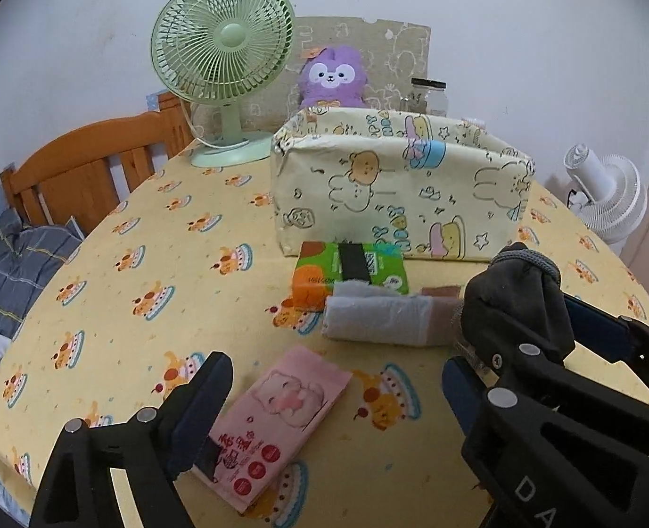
Find the distance between point 465,138 and the camera. Give it in cm.
28.1cm.
Need depth of point 219,148 from the camera. Give it in cm.
43.6cm.
Which object, point 450,316 or point 251,409, has more distance to the camera?
Point 450,316.
